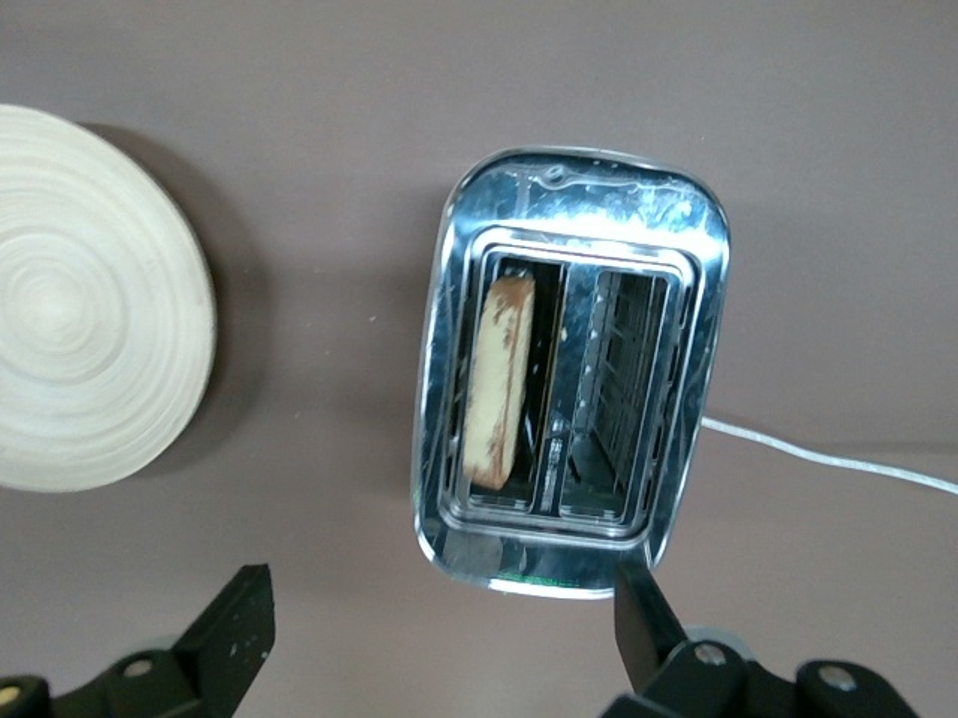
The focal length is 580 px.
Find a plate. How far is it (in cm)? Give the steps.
Pixel: (108, 307)
Edges: (107, 144), (107, 483)
Size in the image = 483 - 144 = 339 px
Actual size: about 27.1 cm
Depth = focal length * actual size / size in the image = 580 * 27.1 / 339 = 46.4 cm
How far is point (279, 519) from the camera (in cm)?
52.8
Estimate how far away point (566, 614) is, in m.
0.54
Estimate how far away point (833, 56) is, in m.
0.44
